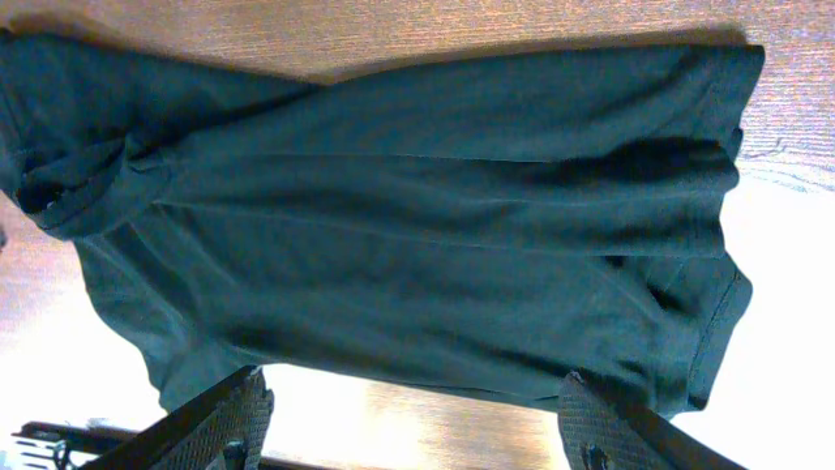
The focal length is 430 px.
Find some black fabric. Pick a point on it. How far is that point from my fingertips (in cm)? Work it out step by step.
Where the fingertips would meet: pixel (412, 389), depth ≈ 9.5 cm
Black fabric: pixel (431, 227), depth ≈ 32.1 cm
Ahead = object depth − fingertip depth = 32.1 − 9.5 = 22.6 cm
Right of the fingertips ≈ 1.3 cm
Down from the fingertips ≈ -3.9 cm
Straight-line distance = √(ahead² + right² + down²) = √(22.6² + 1.3² + (-3.9)²) = 23.0 cm
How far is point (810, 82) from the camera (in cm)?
24.6
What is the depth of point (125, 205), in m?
0.34
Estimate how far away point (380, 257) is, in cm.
34.8
